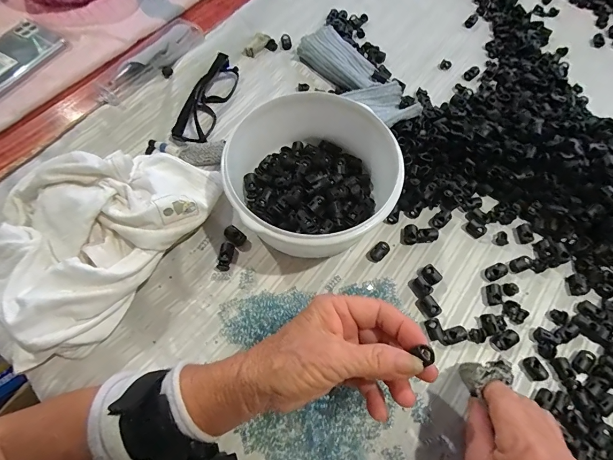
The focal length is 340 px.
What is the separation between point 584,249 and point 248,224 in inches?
13.46

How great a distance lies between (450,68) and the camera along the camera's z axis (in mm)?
463

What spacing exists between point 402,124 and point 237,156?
189 millimetres

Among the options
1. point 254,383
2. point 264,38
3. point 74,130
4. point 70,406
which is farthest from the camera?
point 264,38

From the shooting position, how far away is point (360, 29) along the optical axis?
48.3 centimetres

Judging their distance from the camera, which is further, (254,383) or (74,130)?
(74,130)

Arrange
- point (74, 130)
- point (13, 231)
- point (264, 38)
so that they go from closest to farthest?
1. point (13, 231)
2. point (74, 130)
3. point (264, 38)

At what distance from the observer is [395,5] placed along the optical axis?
52.5 cm

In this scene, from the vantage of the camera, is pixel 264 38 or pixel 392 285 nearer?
pixel 392 285

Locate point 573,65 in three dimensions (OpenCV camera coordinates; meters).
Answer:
(0.370, -0.228, 0.465)

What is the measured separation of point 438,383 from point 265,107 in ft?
0.992

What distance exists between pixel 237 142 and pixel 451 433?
31.9 centimetres

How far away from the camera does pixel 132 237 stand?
0.996 feet

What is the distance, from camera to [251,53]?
463mm

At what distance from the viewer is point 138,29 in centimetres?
51.1

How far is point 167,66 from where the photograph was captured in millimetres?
439

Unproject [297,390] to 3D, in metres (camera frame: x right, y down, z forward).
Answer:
(-0.006, 0.103, 0.216)

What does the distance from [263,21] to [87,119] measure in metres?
0.276

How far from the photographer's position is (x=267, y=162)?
14.89 inches

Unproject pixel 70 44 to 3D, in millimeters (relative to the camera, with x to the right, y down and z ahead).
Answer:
(-332, -261, 474)

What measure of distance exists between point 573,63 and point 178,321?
0.606 meters

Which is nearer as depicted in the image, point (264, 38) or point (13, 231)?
point (13, 231)

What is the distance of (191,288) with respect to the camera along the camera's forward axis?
0.328 metres
